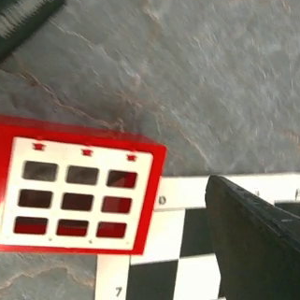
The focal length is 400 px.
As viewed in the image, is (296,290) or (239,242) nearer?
(296,290)

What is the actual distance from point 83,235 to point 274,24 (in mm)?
181

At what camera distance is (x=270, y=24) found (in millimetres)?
270

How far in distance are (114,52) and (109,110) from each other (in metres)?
0.033

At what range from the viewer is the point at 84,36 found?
8.57 inches

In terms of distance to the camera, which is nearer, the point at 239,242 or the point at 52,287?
the point at 239,242

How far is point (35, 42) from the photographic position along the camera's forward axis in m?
0.207

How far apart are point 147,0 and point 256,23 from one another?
0.078 meters

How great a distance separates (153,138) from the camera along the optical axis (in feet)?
0.829

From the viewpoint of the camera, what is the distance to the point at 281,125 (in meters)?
0.294

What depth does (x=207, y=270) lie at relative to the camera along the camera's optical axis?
11.65 inches

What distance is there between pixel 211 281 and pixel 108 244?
115mm

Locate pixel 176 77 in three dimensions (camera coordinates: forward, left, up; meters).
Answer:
(0.249, -0.015, 0.044)

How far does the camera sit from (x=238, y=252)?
12.1 centimetres

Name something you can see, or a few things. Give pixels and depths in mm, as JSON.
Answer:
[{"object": "red box", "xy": [64, 185], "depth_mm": 197}]

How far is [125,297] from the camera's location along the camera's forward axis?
0.271 meters

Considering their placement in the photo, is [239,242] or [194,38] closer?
[239,242]

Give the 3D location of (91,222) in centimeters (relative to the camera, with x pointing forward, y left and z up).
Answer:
(20.8, 3.1, -3.7)
